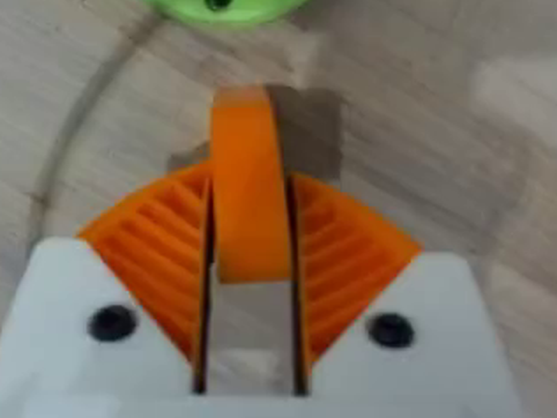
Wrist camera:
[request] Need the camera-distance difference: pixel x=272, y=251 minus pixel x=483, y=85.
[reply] roughly -65 millimetres
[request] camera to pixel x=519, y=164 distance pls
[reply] roughly 244 millimetres
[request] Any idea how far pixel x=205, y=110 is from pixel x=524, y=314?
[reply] roughly 147 millimetres
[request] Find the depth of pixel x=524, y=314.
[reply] roughly 262 millimetres
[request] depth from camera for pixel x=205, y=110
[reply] roughly 240 millimetres
